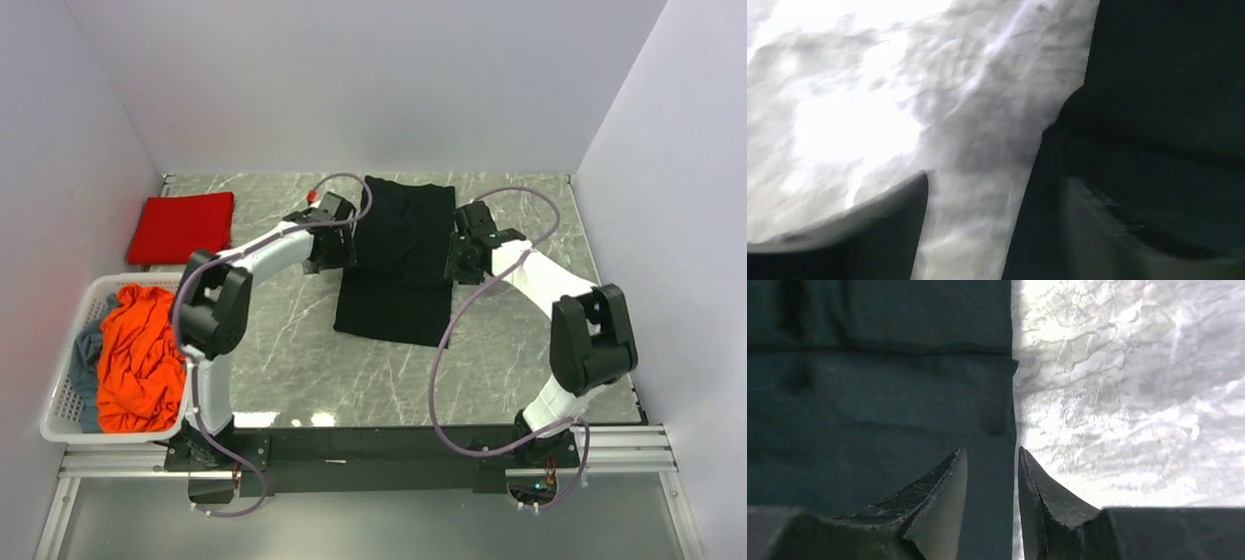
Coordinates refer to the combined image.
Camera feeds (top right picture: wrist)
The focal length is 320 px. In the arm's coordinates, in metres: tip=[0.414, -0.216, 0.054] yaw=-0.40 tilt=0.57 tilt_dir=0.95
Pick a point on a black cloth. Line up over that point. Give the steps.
Black cloth: at (1177, 51)
Where the gripper would land: (992, 157)
Offset right in the image ~ 0.092 m
Offset up in the image ~ 0.057 m
Image right, in the arm's axes = (cos(yaw), sin(yaw)) = (cos(-0.40), sin(-0.40)) = (0.921, -0.389)
Image up, in the arm's axes = (-sin(yaw), cos(yaw)) = (0.389, 0.921)
Move = offset right * image right + offset up * image up = 0.092 * (0.921, -0.389) + 0.057 * (0.389, 0.921) = (0.107, 0.017) m
New position = tip + move = (0.414, -0.216) + (0.107, 0.017) = (0.521, -0.199) m
Distance to move = sqrt(0.107**2 + 0.017**2) = 0.108 m
Lined up before moving (within 0.02 m)? 0.108 >= 0.02, so no
